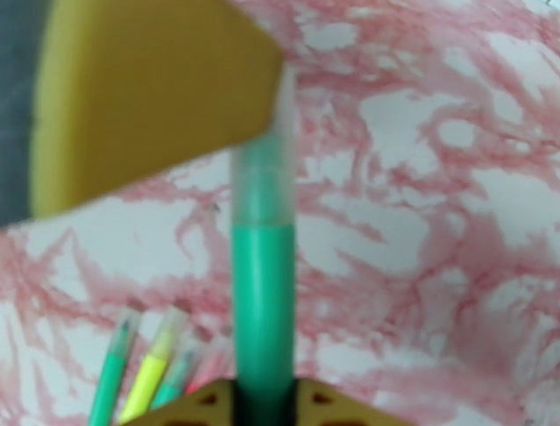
Prompt: What is the Euclidean distance between pixel (x=372, y=348) and the green pen at pixel (x=262, y=309) in centimeters? Leave out the unit.
Response: 14.9

Prompt: I need to know which of the green pen at pixel (x=262, y=309) and pixel (x=372, y=348) is farther from the camera.
Response: pixel (x=372, y=348)

Prompt: Guess how far pixel (x=61, y=162) is from the lens. Give it in centimeters. Leave out the unit.
Response: 3.2

Prompt: How far away does pixel (x=528, y=46) sit from the point where this was shot in centimeters? Leave out the unit.
Response: 24.7

Prompt: Which is the more faraway one, pixel (x=314, y=367) or pixel (x=63, y=320)?
Response: pixel (x=63, y=320)

Prompt: Has pixel (x=321, y=150) got more than 39 cm of space between it and the camera? Answer yes or no.
Response: no

Prompt: Find the distance between pixel (x=321, y=150) and pixel (x=314, y=367). Give it in centimeters. Leave out the unit.
Response: 14.2

Prompt: If you measured straight from pixel (x=528, y=46) to pixel (x=555, y=50) with a ruler, what would you get in centimeters? Leave out the unit.
Response: 3.5

